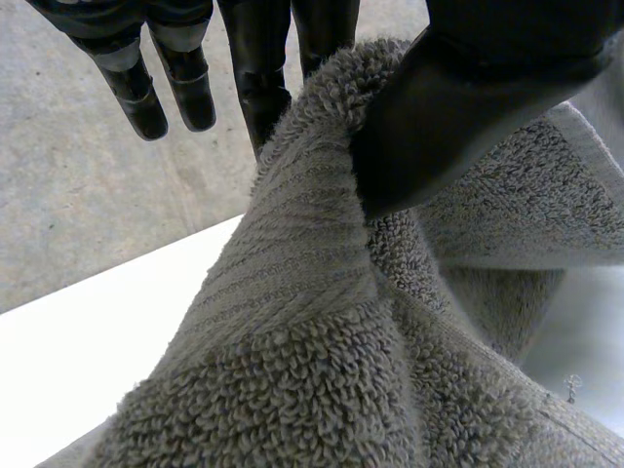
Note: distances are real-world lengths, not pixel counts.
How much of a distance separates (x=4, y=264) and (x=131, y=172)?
23.4cm

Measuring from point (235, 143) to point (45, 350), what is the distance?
485 millimetres

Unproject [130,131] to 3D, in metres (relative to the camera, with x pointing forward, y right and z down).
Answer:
(0.650, -0.312, -0.181)

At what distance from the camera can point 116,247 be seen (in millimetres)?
664

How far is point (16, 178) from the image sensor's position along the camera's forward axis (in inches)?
22.32

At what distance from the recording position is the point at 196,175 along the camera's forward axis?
2.393 feet

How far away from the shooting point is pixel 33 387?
0.367 m

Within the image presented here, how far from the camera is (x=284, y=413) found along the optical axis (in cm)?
6.1

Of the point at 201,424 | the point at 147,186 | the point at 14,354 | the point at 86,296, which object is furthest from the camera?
the point at 147,186

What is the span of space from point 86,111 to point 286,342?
2.246 ft

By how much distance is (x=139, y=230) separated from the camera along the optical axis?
68.3 cm

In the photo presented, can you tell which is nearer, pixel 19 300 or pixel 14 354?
pixel 14 354

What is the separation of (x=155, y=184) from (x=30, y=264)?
230 millimetres

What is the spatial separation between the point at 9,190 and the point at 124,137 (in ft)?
0.603

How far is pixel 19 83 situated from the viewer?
552 millimetres

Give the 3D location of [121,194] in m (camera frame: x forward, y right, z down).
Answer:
(0.657, -0.330, -0.074)

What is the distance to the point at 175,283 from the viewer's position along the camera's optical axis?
0.526 m

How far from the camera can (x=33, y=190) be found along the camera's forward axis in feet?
1.909

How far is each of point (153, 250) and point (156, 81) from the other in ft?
0.979

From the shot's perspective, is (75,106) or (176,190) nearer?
(75,106)

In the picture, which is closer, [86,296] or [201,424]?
[201,424]

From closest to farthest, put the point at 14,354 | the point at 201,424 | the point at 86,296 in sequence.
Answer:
1. the point at 201,424
2. the point at 14,354
3. the point at 86,296

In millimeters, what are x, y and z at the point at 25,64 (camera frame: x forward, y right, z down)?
(553, -419, -252)
